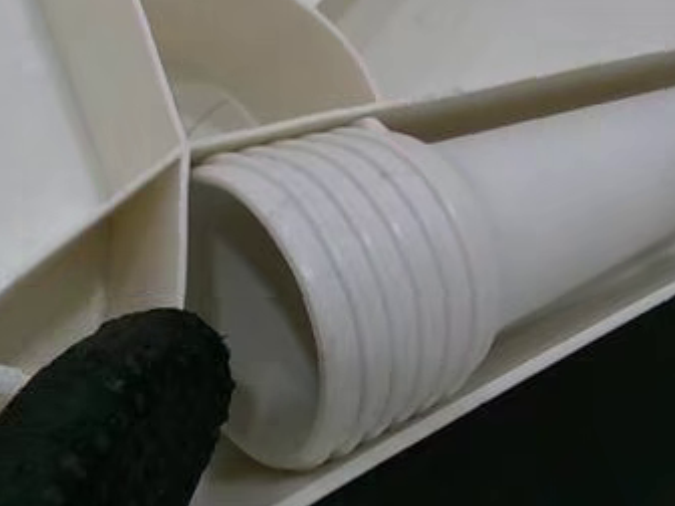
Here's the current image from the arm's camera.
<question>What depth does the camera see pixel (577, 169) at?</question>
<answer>13.6 centimeters</answer>
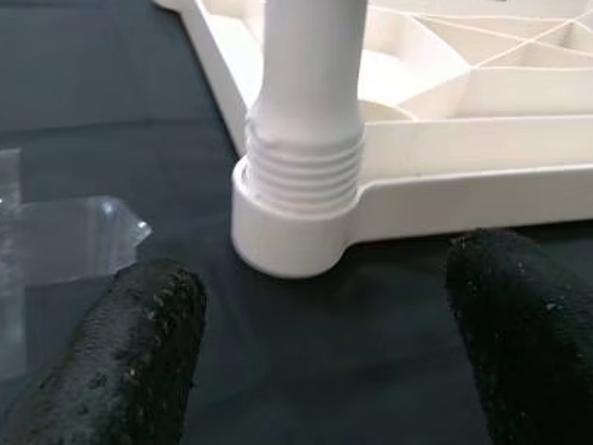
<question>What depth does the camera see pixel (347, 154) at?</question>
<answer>21.4 centimeters</answer>
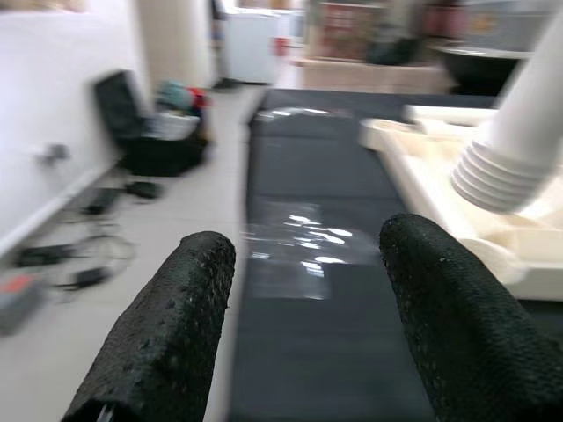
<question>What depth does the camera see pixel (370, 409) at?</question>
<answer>19.1 centimeters</answer>
